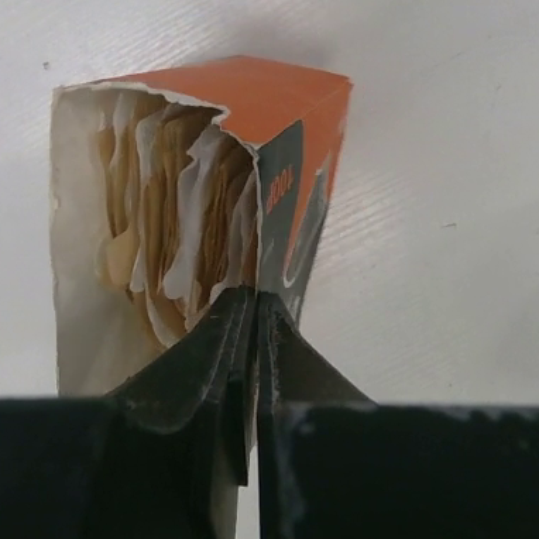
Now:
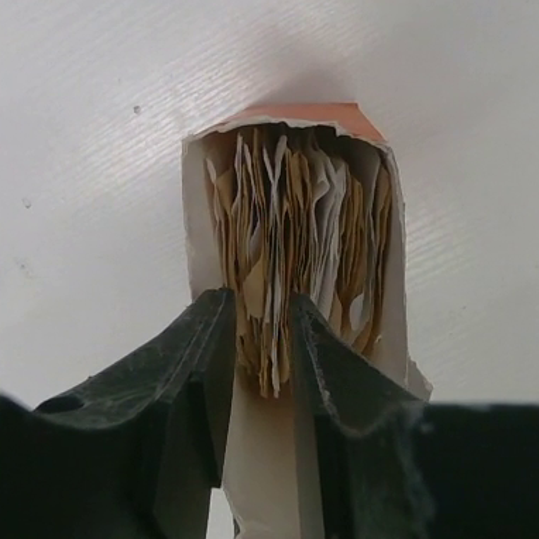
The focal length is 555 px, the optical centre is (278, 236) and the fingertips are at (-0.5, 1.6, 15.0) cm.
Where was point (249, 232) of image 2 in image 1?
[126, 192]
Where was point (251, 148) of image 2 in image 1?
[130, 111]
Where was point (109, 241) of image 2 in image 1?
[21, 200]
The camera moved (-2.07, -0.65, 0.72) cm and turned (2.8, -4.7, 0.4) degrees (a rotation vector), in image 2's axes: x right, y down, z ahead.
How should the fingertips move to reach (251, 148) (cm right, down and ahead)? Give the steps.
Match in image 1: (130, 111)
Lens distortion: small
Corrected for the turn = (130, 111) rotated by (-2.8, 4.7, -0.4) degrees = (178, 142)
Parallax in x = 178 - 251 = -73 px
Pixels from centre = 178 - 278 = -100 px
Depth = (focal length * move right - pixels from centre * move ahead) / parallax = (555 * (-2.07) - (-100) * 0.72) / (-73) = (-1148.85 - (-72)) / (-73) = -1076.85 / (-73) = 14.8 cm
Right of the camera = (x - centre x) * depth / focal length = (251 - 278) * 14.8 / 555 = -0.7 cm
Down from the camera = (y - centre y) * depth / focal length = (148 - 236) * 14.8 / 555 = -2.3 cm
Offset = (right, down, depth) - fingertips = (-0.7, -2.3, 14.8) - (-0.5, 1.6, 15.0) = (-0.2, -3.9, -0.2) cm
If I closed now, would that point be between the fingertips? no
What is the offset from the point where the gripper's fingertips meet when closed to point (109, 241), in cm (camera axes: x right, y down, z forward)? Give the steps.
Match in image 1: (21, 200)
Lens distortion: small
Corrected for the turn = (21, 200) rotated by (-2.8, 4.7, -0.4) degrees = (75, 230)
Parallax in x = 75 - 109 = -34 px
Pixels from centre = 75 - 278 = -203 px
Depth = (focal length * move right - pixels from centre * move ahead) / parallax = (555 * (-2.07) - (-203) * 0.72) / (-34) = (-1148.85 - (-146.16)) / (-34) = -1002.69 / (-34) = 29.5 cm
Right of the camera = (x - centre x) * depth / focal length = (109 - 278) * 29.5 / 555 = -9.0 cm
Down from the camera = (y - centre y) * depth / focal length = (241 - 236) * 29.5 / 555 = 0.3 cm
Offset = (right, down, depth) - fingertips = (-9.0, 0.3, 29.5) - (-0.5, 1.6, 15.0) = (-8.5, -1.3, 14.5) cm
If I closed now, would that point be between the fingertips? no
